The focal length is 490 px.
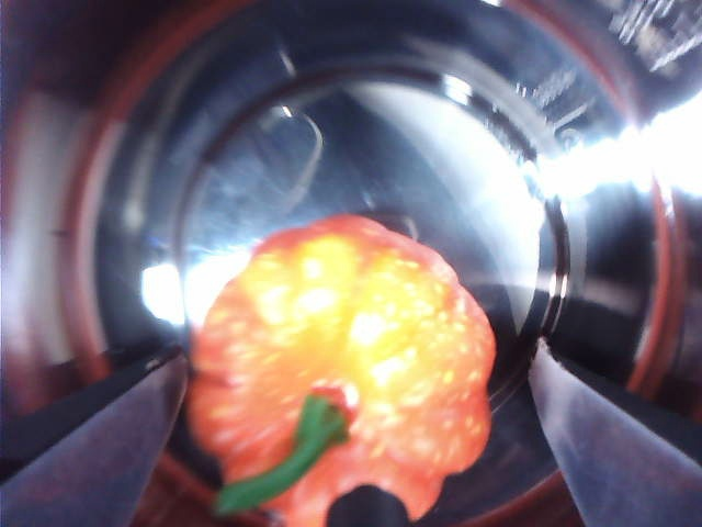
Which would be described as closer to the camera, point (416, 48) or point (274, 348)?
point (274, 348)

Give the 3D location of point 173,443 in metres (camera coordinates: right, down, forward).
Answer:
(-0.039, 0.037, 0.103)

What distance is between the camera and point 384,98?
142mm

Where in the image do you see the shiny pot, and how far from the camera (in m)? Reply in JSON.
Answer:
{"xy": [439, 132], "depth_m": 0.142}

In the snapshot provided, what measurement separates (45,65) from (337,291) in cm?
7.6

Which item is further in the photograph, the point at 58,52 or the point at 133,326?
the point at 133,326

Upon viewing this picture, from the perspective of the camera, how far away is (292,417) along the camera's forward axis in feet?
0.33

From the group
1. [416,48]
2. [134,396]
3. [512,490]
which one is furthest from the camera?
[416,48]

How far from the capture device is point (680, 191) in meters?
0.12

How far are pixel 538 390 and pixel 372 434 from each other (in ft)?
0.12

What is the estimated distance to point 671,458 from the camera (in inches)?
2.77

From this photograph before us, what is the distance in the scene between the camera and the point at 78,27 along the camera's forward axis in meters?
0.10

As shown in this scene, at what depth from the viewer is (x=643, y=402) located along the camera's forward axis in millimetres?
83

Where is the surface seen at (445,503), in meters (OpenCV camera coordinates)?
(0.021, 0.060, 0.123)

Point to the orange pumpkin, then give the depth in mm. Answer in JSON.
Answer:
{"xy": [341, 318], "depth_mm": 102}

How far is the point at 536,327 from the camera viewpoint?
0.14 meters

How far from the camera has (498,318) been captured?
13.8 cm

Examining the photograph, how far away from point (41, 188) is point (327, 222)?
65 mm
